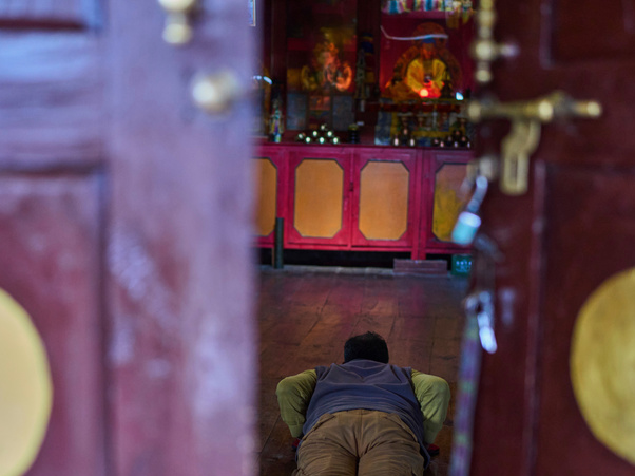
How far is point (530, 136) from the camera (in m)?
1.27
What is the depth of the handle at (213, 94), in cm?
94.6
